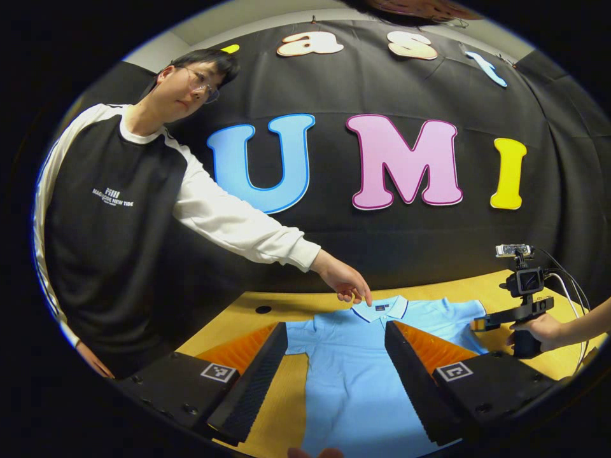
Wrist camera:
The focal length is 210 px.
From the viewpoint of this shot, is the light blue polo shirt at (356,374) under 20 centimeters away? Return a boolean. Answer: False
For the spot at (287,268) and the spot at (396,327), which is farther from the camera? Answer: The spot at (287,268).
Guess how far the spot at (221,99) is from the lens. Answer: About 50.0 centimeters.
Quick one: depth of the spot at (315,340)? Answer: About 41.9 centimeters.
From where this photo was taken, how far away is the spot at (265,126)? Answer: About 50.8 centimeters.
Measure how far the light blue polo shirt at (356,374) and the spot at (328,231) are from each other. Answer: About 42.0 centimeters.
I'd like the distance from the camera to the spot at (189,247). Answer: About 64.1 centimeters.
